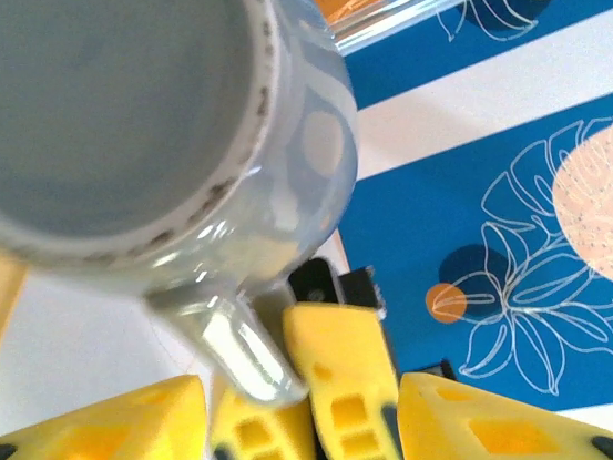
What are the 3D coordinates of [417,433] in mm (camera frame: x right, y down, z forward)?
(21, 38, 81)

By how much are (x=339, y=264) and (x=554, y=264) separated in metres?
0.321

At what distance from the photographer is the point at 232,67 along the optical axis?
67mm

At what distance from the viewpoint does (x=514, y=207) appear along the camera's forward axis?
0.656 m

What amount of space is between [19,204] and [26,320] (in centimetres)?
30.9

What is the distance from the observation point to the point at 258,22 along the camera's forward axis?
0.065 m

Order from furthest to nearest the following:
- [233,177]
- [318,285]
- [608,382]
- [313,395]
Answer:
[608,382] → [318,285] → [313,395] → [233,177]

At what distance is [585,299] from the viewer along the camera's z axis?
62.6 cm

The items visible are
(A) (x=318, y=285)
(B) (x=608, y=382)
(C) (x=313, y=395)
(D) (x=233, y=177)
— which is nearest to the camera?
(D) (x=233, y=177)

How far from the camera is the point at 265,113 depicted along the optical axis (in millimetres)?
65

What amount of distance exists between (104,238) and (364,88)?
0.715 m

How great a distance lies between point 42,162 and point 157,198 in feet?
0.067

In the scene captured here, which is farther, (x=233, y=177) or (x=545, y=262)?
(x=545, y=262)

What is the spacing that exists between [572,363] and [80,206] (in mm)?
727

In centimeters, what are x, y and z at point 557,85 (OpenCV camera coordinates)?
(36.3, -20.9, 63.8)

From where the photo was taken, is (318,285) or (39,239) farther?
(318,285)

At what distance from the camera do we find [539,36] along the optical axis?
0.644m

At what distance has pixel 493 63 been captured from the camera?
0.666 metres

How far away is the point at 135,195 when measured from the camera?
68 mm

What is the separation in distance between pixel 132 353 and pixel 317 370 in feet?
1.119

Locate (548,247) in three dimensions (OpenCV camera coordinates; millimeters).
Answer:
(352, 26, 641)

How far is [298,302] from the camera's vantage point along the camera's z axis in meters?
0.222
